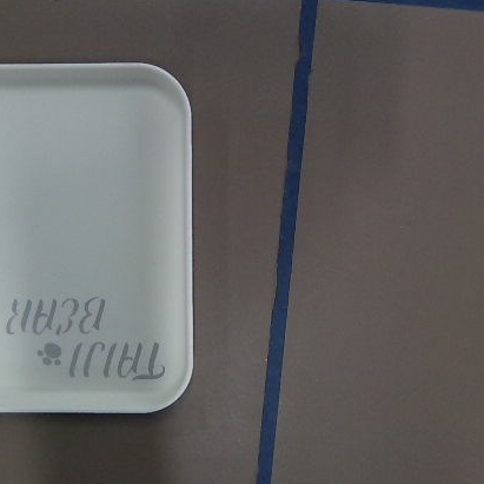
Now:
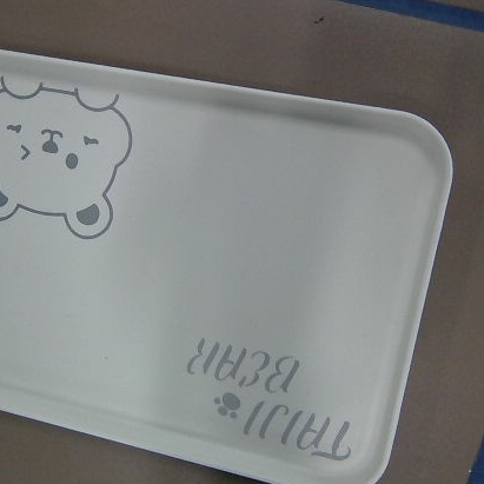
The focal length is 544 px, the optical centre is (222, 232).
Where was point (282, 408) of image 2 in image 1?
[98, 345]
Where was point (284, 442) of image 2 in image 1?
[106, 374]
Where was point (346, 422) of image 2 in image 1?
[155, 343]
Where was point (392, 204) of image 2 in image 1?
[153, 145]
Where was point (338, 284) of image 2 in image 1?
[123, 223]
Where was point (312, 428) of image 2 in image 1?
[128, 355]
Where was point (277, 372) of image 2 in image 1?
[87, 314]
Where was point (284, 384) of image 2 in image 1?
[96, 323]
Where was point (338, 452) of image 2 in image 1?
[154, 371]
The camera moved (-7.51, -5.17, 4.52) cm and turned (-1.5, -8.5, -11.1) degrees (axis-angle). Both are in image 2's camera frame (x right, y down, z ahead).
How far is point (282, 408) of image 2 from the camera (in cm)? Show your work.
In image 1: (98, 345)
Lens distortion: small
With the camera's turn undone = (98, 345) rotated by (1.5, 8.5, 11.1) degrees = (163, 310)
Disparity in x = 163 - 282 = -119 px
Pixels from centre = 163 - 222 = -59 px
Depth = (focal length * move right - pixels from centre * move ahead) / disparity = (544 * (-7.51) - (-59) * 4.52) / (-119) = (-4085.44 - (-266.68)) / (-119) = -3818.76 / (-119) = 32.1 cm
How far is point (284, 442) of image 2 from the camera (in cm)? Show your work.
In image 1: (106, 374)
Lens distortion: small
With the camera's turn undone = (106, 374) rotated by (1.5, 8.5, 11.1) degrees = (165, 339)
Disparity in x = 165 - 284 = -119 px
Pixels from centre = 165 - 222 = -57 px
Depth = (focal length * move right - pixels from centre * move ahead) / disparity = (544 * (-7.51) - (-57) * 4.52) / (-119) = (-4085.44 - (-257.64)) / (-119) = -3827.8 / (-119) = 32.2 cm
